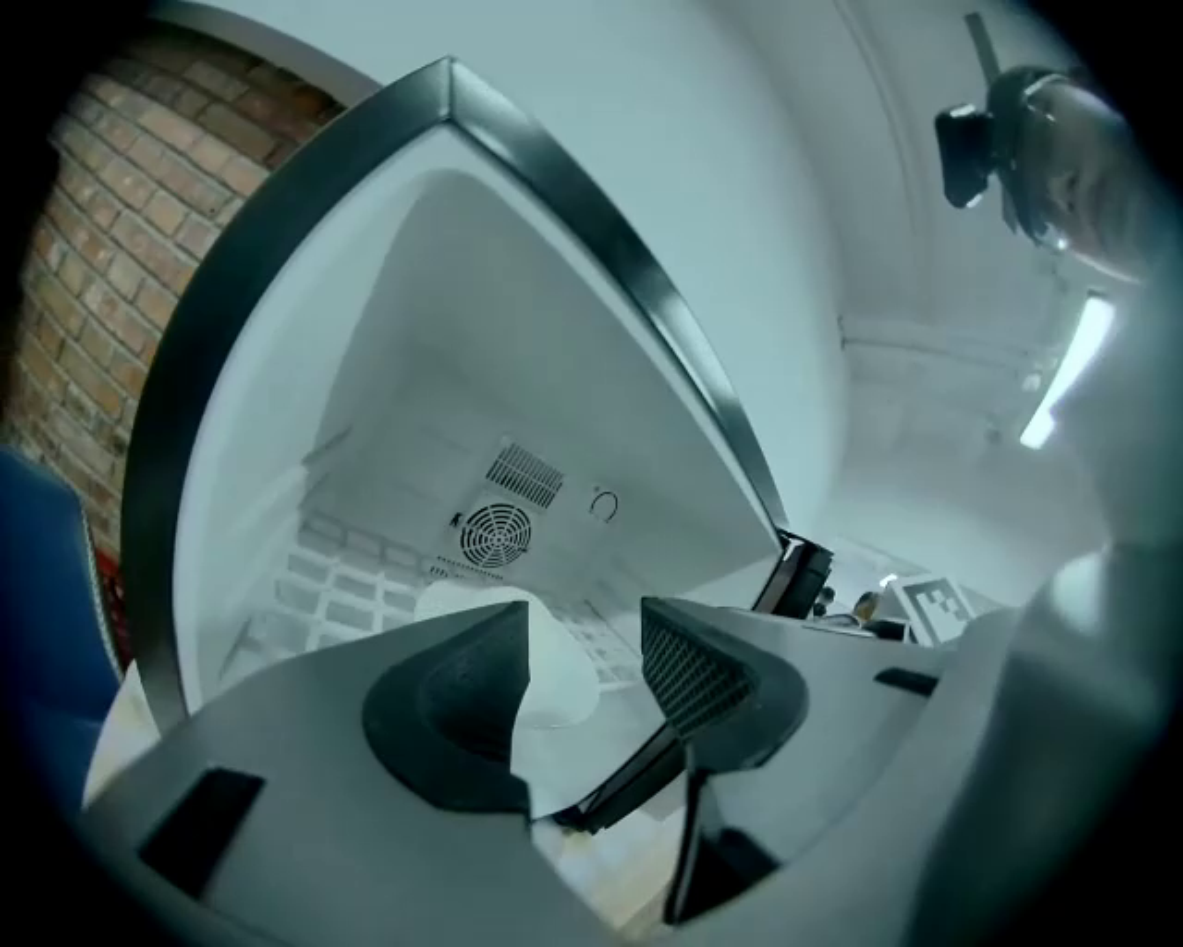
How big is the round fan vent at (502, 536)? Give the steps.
Real span ≈ 8.0 cm
Edge pixels: (459, 536), (531, 536)
Span in the image = 531 - 459 = 72 px
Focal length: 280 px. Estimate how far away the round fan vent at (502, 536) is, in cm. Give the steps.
Distance = focal length × real span / span in the image = 280 × 8.0 / 72 = 31.1 cm
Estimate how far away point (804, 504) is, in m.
1.480
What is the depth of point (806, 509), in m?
1.576
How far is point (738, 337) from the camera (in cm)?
61.7
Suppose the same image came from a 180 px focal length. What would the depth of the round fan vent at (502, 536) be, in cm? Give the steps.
Distance = focal length × real span / span in the image = 180 × 8.0 / 72 = 20.0 cm
